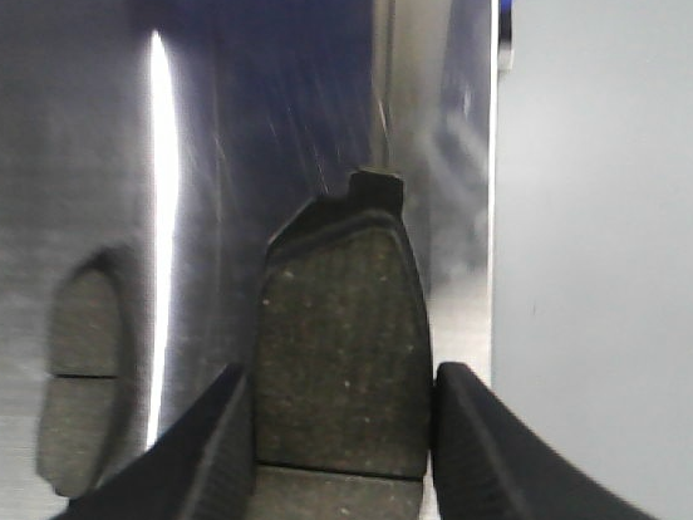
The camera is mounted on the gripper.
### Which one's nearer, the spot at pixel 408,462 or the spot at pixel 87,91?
the spot at pixel 408,462

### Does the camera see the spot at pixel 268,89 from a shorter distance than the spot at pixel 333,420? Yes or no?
no

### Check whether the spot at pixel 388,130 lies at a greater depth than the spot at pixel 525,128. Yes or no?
no

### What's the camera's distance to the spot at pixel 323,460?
4.6 inches

